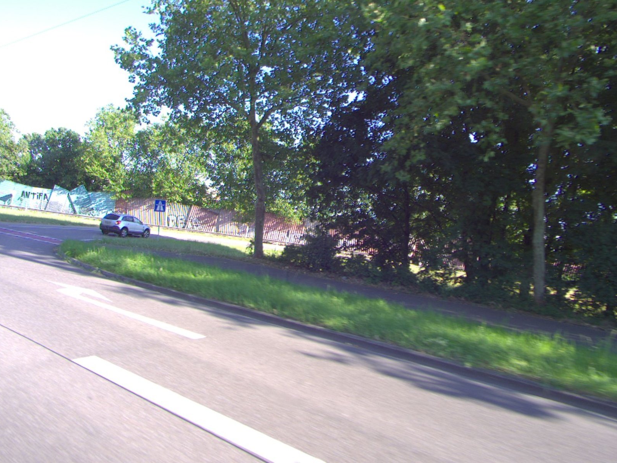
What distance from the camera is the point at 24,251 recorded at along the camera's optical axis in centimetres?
1354

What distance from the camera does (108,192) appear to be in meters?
60.5

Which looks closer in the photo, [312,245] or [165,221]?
[312,245]

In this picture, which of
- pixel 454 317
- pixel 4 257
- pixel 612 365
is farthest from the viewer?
pixel 4 257

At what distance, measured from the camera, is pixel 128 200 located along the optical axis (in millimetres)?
61069

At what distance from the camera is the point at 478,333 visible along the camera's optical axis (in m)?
6.83

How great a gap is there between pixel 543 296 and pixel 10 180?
77.0 metres

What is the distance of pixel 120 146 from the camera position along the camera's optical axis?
59.8 m

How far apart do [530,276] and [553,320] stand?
1.71m

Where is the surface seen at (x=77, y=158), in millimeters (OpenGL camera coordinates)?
(-36008, 10869, -59967)

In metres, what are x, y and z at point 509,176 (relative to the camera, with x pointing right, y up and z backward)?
(6.92, 1.80, -13.10)

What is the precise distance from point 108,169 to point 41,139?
20676 mm

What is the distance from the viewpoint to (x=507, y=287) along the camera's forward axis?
1224cm

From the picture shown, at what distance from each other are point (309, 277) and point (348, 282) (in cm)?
163

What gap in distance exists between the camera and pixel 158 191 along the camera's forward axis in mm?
60173

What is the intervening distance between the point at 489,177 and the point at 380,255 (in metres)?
7.49

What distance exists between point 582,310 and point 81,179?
2740 inches

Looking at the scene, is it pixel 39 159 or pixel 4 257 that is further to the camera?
pixel 39 159

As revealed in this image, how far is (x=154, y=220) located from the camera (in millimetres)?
61069

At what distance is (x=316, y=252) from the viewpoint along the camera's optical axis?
16.6m

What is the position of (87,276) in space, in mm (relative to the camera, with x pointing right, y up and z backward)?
(-5605, -1104, -9672)

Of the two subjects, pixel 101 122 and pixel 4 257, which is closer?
pixel 4 257

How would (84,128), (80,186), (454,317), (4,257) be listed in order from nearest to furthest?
(454,317)
(4,257)
(84,128)
(80,186)
